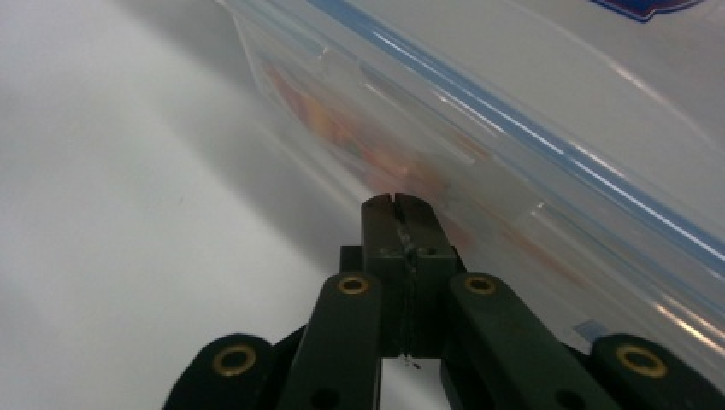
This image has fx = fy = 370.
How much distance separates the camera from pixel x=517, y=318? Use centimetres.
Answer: 6.4 cm
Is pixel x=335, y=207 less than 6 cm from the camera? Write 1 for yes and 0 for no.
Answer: 0
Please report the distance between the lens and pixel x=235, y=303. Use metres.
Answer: 0.129 m
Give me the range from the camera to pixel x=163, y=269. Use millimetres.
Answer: 136 mm
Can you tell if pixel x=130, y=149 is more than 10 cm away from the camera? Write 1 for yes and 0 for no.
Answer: 1
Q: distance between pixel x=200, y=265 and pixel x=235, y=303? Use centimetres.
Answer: 2.0 cm
